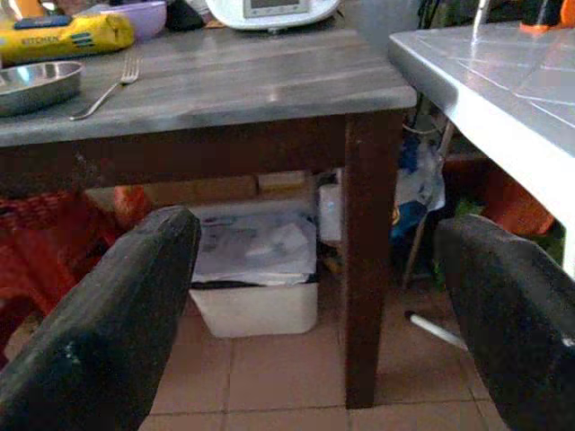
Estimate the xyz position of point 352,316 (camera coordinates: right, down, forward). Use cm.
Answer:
(11.3, 18.3, 62.2)

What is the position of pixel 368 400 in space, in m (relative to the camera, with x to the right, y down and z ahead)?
(0.185, 0.430, 0.814)

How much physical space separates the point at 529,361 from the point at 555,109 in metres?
0.334

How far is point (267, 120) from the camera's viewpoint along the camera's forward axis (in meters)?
0.380

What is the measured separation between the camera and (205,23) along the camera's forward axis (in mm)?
880

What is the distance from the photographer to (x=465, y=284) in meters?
0.086

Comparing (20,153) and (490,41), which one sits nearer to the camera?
(20,153)

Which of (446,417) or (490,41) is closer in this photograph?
(490,41)

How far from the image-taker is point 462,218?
0.097 meters

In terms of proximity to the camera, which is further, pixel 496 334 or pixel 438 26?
pixel 438 26

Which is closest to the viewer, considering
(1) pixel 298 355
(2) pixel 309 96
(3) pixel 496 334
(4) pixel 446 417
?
(3) pixel 496 334

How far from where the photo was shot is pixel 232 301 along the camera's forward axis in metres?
0.904

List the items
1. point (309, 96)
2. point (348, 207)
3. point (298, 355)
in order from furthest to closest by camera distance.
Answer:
point (298, 355) > point (348, 207) > point (309, 96)

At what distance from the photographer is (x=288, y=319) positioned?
0.955 metres

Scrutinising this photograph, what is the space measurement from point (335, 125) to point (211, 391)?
30.42 inches

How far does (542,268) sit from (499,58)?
497 millimetres

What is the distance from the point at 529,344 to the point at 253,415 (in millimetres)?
904

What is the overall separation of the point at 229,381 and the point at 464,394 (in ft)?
1.830

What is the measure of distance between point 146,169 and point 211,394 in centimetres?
68.4

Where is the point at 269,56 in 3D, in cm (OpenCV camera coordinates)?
(-2.6, -23.9, 56.6)

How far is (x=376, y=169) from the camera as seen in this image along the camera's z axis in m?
0.432

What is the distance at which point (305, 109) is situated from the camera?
14.78 inches

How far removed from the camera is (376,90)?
1.286ft
